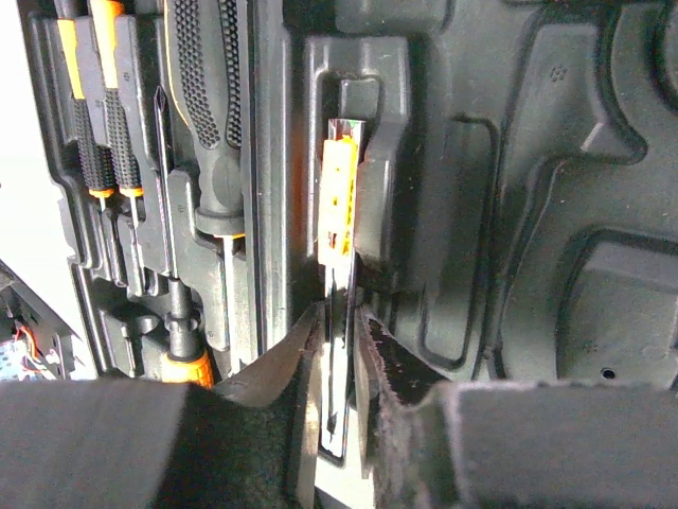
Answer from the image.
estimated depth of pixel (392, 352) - 9 cm
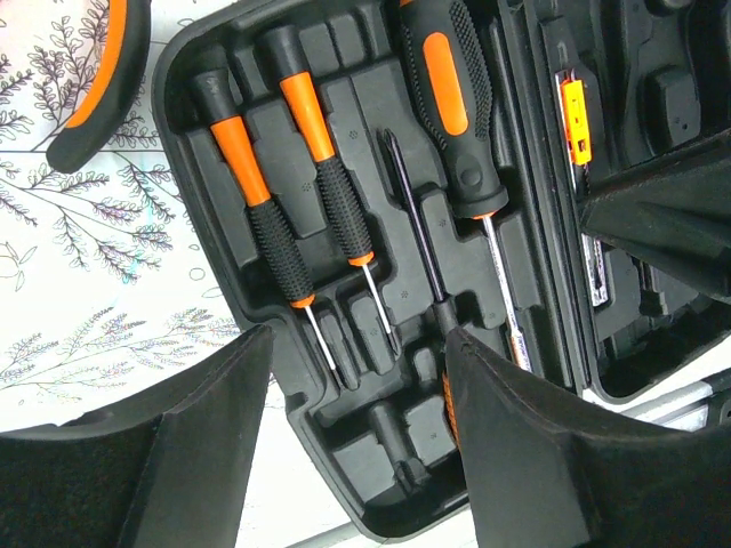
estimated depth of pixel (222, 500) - 10 cm
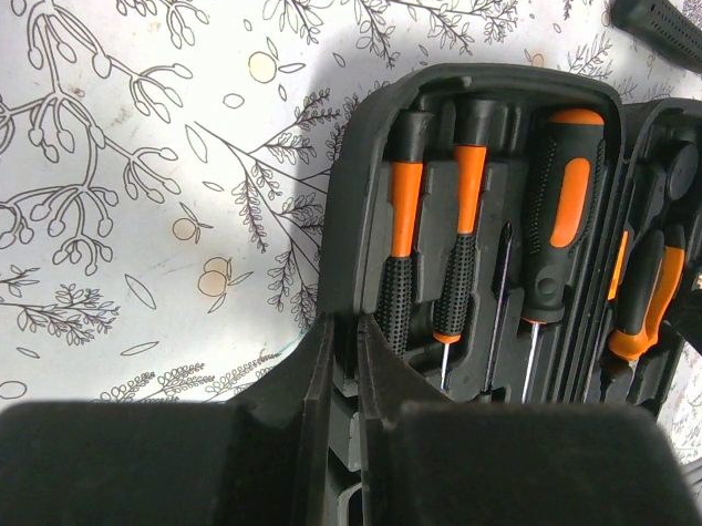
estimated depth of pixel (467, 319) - 18 cm
